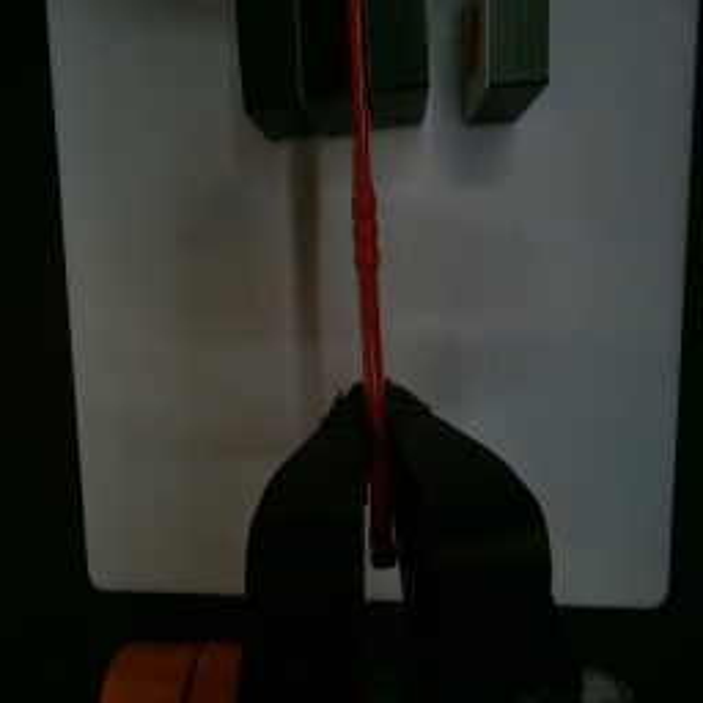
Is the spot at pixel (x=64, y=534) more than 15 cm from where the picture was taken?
yes

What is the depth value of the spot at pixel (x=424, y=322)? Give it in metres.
0.184 m

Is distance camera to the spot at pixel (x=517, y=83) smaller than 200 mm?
yes

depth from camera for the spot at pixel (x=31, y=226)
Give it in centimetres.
19.3 cm

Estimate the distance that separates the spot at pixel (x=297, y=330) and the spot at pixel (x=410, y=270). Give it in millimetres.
52 mm

